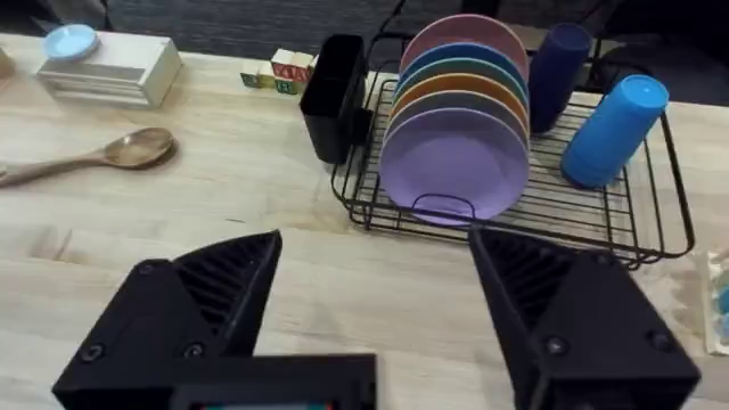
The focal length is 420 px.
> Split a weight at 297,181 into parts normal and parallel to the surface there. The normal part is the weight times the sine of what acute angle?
Approx. 90°
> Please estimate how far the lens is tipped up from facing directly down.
Approx. 31°
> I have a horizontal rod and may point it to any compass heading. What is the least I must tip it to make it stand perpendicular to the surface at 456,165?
Approx. 19°
